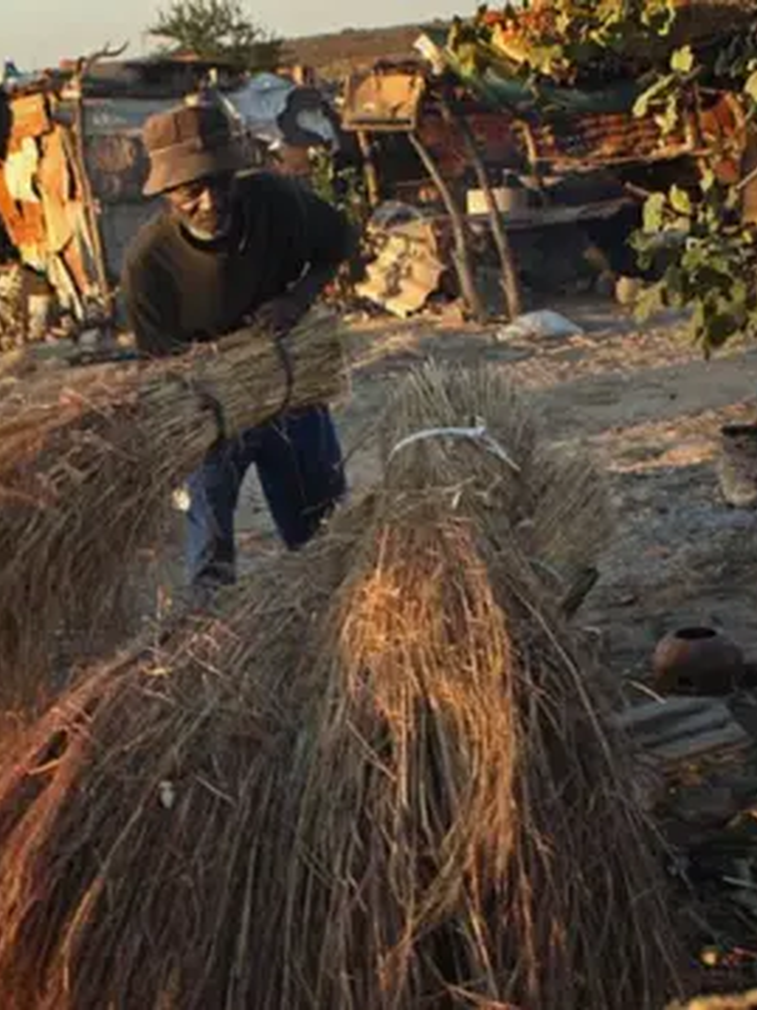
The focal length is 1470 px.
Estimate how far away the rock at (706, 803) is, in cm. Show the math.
Opposite edges: (671, 806), (741, 808)
Real span ≈ 19.0 cm
Span in pixels = √((741 − 671)² + (808 − 806)²) = 70 px
Depth = focal length × real span / span in pixels = 1470 × 19.0 / 70 = 399.0 cm
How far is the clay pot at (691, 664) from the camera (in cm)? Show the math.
Opposite edges: (650, 660), (744, 660)
Real span ≈ 30.8 cm
Span in pixels = 744 − 650 = 94 px
Depth = focal length × real span / span in pixels = 1470 × 30.8 / 94 = 481.7 cm
